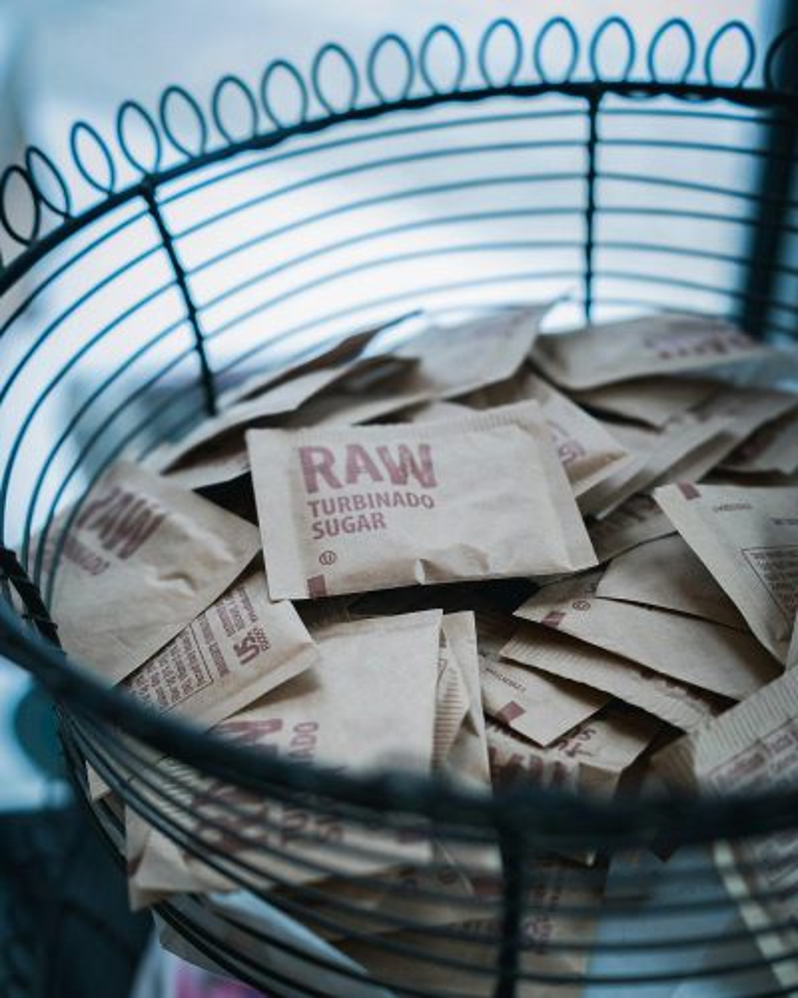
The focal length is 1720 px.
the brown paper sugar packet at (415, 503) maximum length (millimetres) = 68
